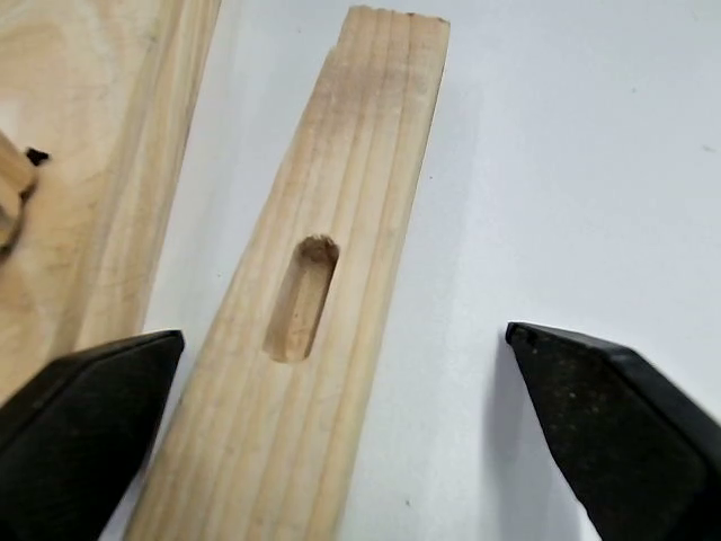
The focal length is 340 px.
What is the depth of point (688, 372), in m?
0.100
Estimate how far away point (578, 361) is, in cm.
7.0
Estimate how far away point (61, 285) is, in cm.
9.1
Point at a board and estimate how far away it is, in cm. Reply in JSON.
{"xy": [254, 464], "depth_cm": 7.0}
